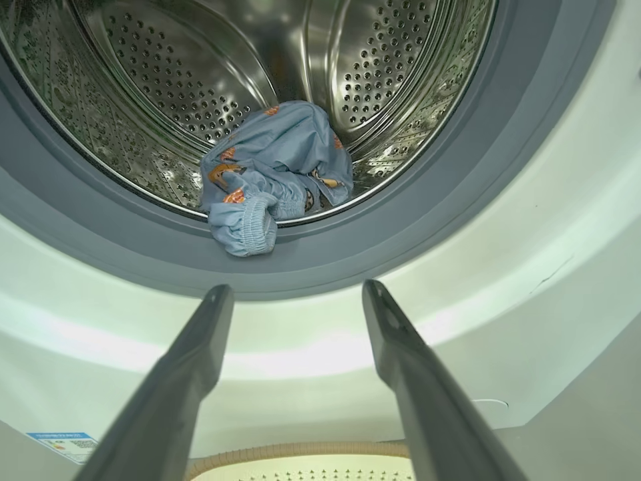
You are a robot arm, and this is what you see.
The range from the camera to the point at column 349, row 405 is 31 cm.
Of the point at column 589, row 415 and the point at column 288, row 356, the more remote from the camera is the point at column 589, row 415.
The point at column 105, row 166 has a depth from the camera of 23 cm.
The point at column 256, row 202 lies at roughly 24 cm from the camera.
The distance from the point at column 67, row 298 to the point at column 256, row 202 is 14 cm.
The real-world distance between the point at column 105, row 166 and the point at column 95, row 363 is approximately 14 cm.
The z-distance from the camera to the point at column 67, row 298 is 21 cm.
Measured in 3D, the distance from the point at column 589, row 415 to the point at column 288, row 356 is 43 cm.
